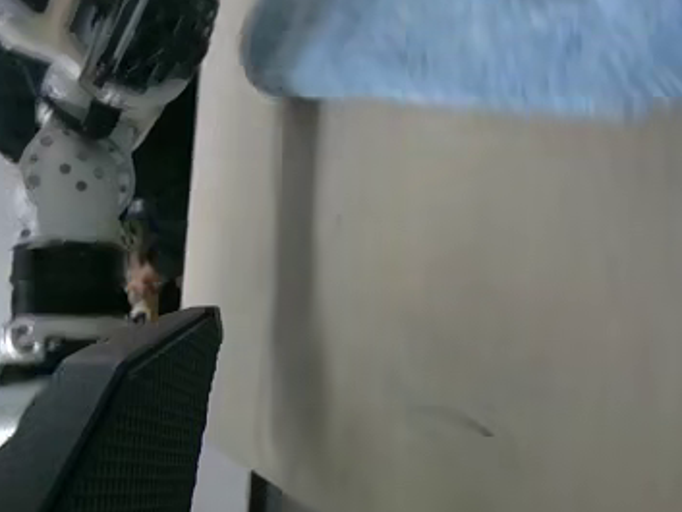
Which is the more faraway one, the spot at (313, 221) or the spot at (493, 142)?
the spot at (313, 221)

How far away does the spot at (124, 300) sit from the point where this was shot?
roughly 40.0 centimeters

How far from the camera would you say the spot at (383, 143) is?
roughly 30.3 centimeters

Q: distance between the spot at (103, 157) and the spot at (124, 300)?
roughly 7.3 centimeters

